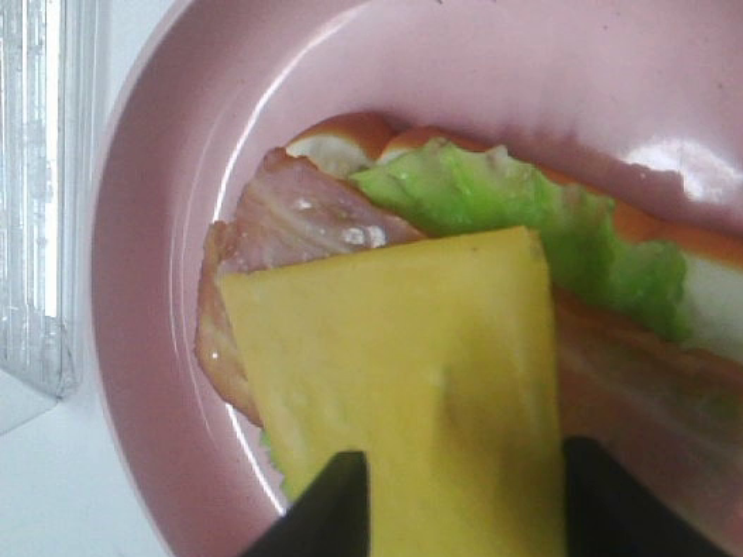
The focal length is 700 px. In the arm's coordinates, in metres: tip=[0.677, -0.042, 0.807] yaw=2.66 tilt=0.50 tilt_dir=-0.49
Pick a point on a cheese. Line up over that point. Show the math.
Cheese: pixel (409, 353)
Going straight down, the gripper lands at: (465, 482)
Gap right in the image ≈ -0.014 m
Gap up in the image ≈ 0.020 m
Image right, in the arm's axes = (cos(yaw), sin(yaw)) = (cos(2.66), sin(2.66)) = (-0.886, 0.463)
Image up, in the arm's axes = (-sin(yaw), cos(yaw)) = (-0.463, -0.886)
Move = gap right × image right + gap up × image up = -0.014 × (-0.886, 0.463) + 0.020 × (-0.463, -0.886) = (0.003, -0.024) m
New position = tip + move = (0.677, -0.042) + (0.003, -0.024) = (0.680, -0.066) m
Distance to move = √(0.003² + (-0.024)²) = 0.024 m
Lined up before the move (within 0.02 m)? 0.024 ≥ 0.02, so no
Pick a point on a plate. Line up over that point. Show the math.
Plate: pixel (715, 113)
Going straight down, the gripper lands at: (465, 482)
Gap right in the image ≈ 0.026 m
Gap up in the image ≈ 0.060 m
Image right, in the arm's axes = (cos(yaw), sin(yaw)) = (cos(2.66), sin(2.66)) = (-0.886, 0.463)
Image up, in the arm's axes = (-sin(yaw), cos(yaw)) = (-0.463, -0.886)
Move = gap right × image right + gap up × image up = 0.026 × (-0.886, 0.463) + 0.060 × (-0.463, -0.886) = (-0.051, -0.041) m
New position = tip + move = (0.677, -0.042) + (-0.051, -0.041) = (0.626, -0.083) m
Distance to move = √((-0.051)² + (-0.041)²) = 0.065 m
Lined up before the move (within 0.02 m)? 0.065 ≥ 0.02, so no
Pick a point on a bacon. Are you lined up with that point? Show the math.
Bacon: pixel (722, 444)
Going straight down, the gripper lands at: (465, 482)
Gap right in the image ≈ 0.040 m
Gap up in the image ≈ 0.006 m
Image right, in the arm's axes = (cos(yaw), sin(yaw)) = (cos(2.66), sin(2.66)) = (-0.886, 0.463)
Image up, in the arm's axes = (-sin(yaw), cos(yaw)) = (-0.463, -0.886)
Move = gap right × image right + gap up × image up = 0.040 × (-0.886, 0.463) + 0.006 × (-0.463, -0.886) = (-0.038, 0.013) m
New position = tip + move = (0.677, -0.042) + (-0.038, 0.013) = (0.639, -0.029) m
Distance to move = √((-0.038)² + 0.013²) = 0.040 m
Lined up (within 0.02 m)? 0.040 ≥ 0.02, so no
